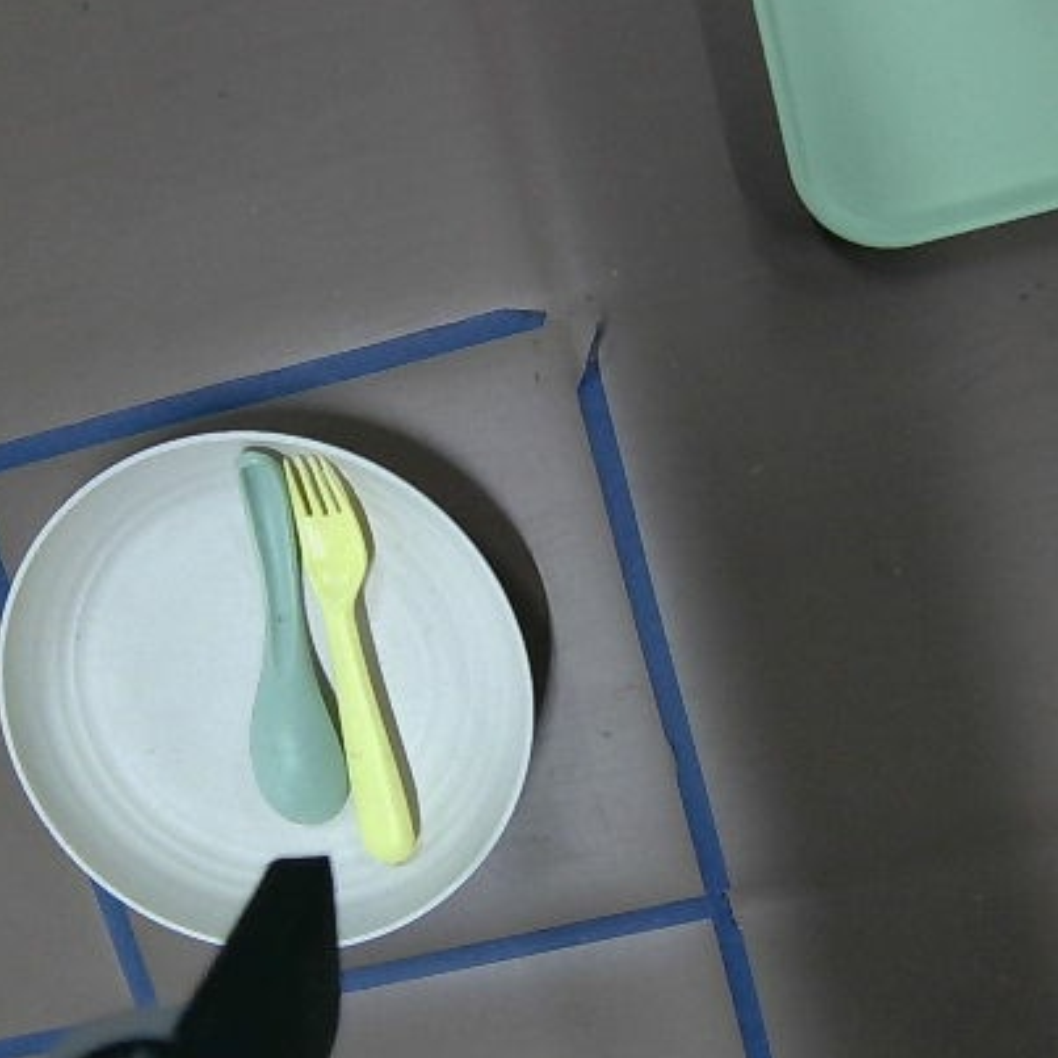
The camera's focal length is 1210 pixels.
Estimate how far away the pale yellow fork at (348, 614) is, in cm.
46.4
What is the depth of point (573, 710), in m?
0.46
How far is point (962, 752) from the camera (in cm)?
45.6
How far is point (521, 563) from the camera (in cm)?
45.3
